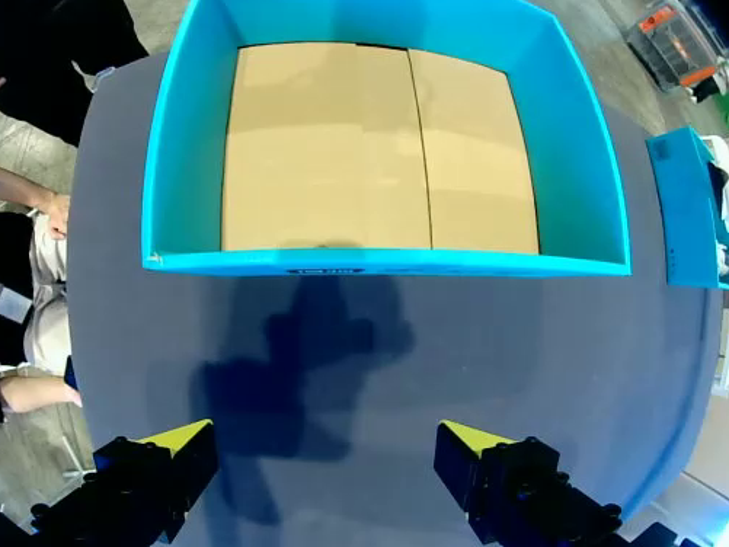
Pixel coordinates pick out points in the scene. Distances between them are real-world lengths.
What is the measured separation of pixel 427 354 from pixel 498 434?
15.5 centimetres

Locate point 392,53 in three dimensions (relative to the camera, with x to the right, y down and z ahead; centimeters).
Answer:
(4.4, -28.0, 31.6)

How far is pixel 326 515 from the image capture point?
0.952 ft

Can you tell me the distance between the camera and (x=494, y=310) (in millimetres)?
323

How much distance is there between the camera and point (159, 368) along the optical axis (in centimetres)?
27.1

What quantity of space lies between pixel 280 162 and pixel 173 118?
13.5 centimetres

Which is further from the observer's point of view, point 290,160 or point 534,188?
point 534,188

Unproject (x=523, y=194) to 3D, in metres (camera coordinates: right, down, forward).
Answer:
(0.194, -0.100, 0.332)

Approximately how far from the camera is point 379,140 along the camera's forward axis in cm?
30.9

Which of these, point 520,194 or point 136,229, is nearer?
point 136,229

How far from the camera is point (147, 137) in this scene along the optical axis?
0.906ft

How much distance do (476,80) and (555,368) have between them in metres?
0.386

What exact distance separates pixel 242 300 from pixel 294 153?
159 mm

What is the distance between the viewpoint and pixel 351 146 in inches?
11.95

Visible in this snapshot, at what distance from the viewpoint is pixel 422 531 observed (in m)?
0.306

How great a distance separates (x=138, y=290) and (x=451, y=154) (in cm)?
37.7

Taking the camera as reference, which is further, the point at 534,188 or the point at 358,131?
the point at 534,188

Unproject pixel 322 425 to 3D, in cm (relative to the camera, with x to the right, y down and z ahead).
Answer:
(-4.2, 16.0, 29.4)

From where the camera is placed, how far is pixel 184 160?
188 mm

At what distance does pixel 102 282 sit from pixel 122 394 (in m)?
0.139

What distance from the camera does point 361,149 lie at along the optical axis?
0.305m
